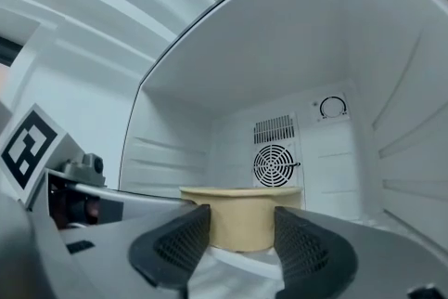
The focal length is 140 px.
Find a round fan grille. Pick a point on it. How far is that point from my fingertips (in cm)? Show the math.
Where the fingertips would meet: pixel (235, 207), depth ≈ 10.7 cm
Round fan grille: pixel (274, 162), depth ≈ 26.5 cm
Forward = object depth - fingertip depth = 26.5 - 10.7 = 15.8 cm
Right of the fingertips ≈ 6.4 cm
Down from the fingertips ≈ -1.4 cm
Total distance = sqrt(forward^2 + right^2 + down^2) = sqrt(15.8^2 + 6.4^2 + (-1.4)^2) = 17.1 cm
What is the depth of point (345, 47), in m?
0.147
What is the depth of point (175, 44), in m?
0.164
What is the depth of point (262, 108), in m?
0.308
